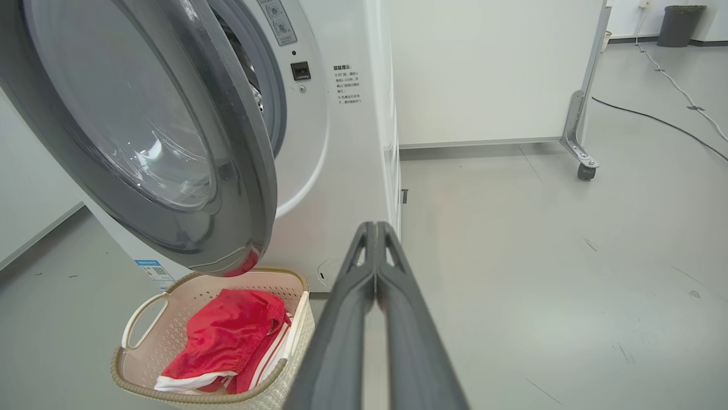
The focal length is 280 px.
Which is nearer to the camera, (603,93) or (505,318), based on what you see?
(505,318)

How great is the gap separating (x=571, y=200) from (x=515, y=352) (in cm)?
53.4

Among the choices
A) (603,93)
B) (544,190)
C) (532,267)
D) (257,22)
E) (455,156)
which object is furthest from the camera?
(603,93)

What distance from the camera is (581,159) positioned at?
33.47 inches

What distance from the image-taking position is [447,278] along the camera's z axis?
0.637 metres

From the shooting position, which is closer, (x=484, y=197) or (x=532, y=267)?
(x=532, y=267)

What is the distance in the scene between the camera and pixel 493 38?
31.30 inches

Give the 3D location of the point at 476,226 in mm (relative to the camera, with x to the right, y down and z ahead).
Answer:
(309, -1, 759)

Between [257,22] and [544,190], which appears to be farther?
[544,190]

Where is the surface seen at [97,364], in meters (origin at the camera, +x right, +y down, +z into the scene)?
(-0.568, 0.294, 0.570)

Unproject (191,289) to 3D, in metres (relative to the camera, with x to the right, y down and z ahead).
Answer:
(-0.339, 0.123, 0.546)

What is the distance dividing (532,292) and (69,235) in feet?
5.260

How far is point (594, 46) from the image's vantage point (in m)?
0.776

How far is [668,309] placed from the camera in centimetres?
48.9

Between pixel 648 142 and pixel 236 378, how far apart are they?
147.8 centimetres

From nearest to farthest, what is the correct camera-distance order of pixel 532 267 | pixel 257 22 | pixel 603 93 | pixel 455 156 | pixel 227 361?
pixel 257 22
pixel 227 361
pixel 532 267
pixel 455 156
pixel 603 93

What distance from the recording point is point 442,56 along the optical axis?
0.841 m

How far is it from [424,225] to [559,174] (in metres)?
0.506

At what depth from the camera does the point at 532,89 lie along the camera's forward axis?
2.840 ft

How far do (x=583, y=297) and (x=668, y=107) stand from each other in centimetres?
132.7

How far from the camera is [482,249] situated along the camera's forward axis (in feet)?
2.262

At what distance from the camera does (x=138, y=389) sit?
365mm

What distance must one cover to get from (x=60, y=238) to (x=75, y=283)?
43.0 centimetres
